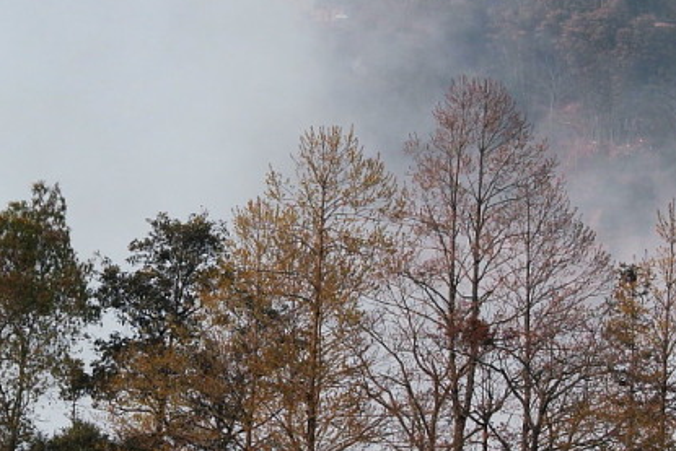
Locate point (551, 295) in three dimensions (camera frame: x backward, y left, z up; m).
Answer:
(-35.28, -5.36, -1.78)

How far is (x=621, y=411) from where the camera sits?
1255 inches

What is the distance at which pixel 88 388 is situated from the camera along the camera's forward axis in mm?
36866

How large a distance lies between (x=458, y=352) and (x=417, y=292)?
1.84 m

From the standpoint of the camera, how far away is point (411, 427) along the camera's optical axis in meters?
31.5

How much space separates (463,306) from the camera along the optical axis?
3478 cm

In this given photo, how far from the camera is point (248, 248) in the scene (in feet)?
95.9

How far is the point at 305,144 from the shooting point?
30.4 meters

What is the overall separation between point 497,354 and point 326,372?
7.84 metres

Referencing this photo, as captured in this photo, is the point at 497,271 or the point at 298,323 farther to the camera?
the point at 497,271

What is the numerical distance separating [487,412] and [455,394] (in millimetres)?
1272

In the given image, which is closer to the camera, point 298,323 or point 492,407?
point 298,323

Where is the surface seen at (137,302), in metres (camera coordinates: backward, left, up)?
(-37.86, 5.55, -2.13)

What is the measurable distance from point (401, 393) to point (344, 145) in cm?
683

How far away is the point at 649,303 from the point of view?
36.6 m

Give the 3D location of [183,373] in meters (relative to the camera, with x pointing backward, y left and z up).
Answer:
(-29.98, 3.39, -3.25)

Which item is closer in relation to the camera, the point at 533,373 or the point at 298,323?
the point at 298,323

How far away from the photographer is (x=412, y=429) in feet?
104

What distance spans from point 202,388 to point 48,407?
897 centimetres

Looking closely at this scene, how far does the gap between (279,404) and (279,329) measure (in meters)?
1.61

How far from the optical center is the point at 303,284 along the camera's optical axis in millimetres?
28902
